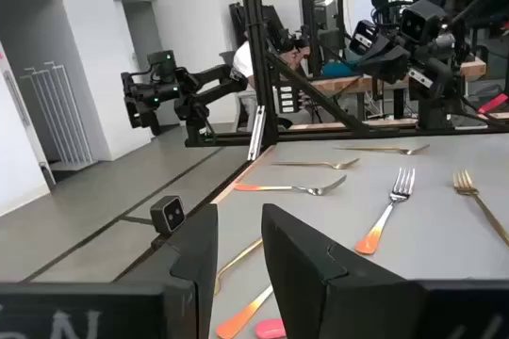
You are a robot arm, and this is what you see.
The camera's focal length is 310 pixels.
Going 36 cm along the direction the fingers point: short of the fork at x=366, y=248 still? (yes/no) no
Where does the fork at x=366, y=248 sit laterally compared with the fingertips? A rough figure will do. 15 cm to the right
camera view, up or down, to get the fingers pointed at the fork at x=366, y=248 down
